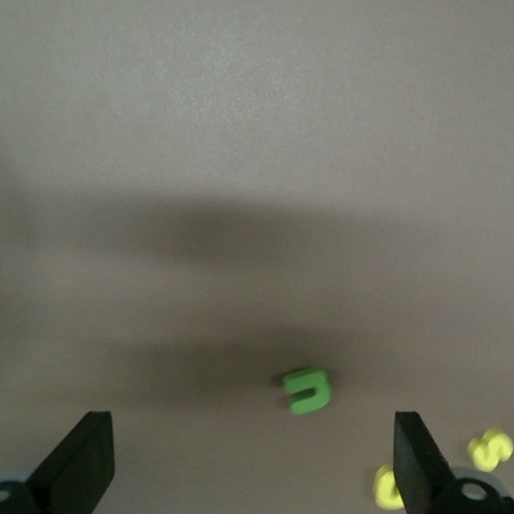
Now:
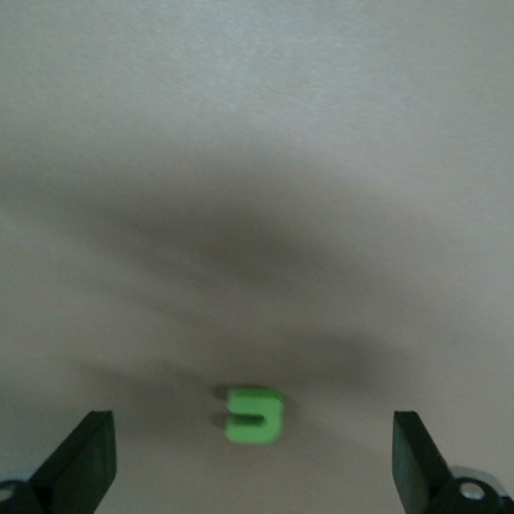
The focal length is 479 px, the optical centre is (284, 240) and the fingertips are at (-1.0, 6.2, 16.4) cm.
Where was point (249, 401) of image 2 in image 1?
[301, 379]
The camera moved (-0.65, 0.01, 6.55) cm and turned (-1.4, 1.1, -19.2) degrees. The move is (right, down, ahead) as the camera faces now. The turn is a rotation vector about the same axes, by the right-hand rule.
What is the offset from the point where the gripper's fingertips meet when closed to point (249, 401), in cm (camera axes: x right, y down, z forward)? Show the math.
Same point in image 1: (301, 379)
Lens distortion: small
Corrected for the turn = (301, 379) rotated by (1.4, -1.1, 19.2) degrees = (247, 363)
Parallax in y = 363 - 401 = -38 px
Pixels from centre = 363 - 240 = 123 px
Depth = (focal length * move down - pixels from centre * move ahead) / parallax = (479 * 0.01 - 123 * 6.55) / (-38) = (4.79 - 805.65) / (-38) = -800.86 / (-38) = 21.1 cm
Right of the camera = (x - centre x) * depth / focal length = (249 - 284) * 21.1 / 479 = -1.5 cm
Down from the camera = (y - centre y) * depth / focal length = (401 - 240) * 21.1 / 479 = 7.1 cm
Offset = (right, down, depth) - fingertips = (-1.5, 7.1, 21.1) - (-1.0, 6.2, 16.4) = (-0.5, 0.9, 4.7) cm
If I closed now, would that point be between the fingertips? no
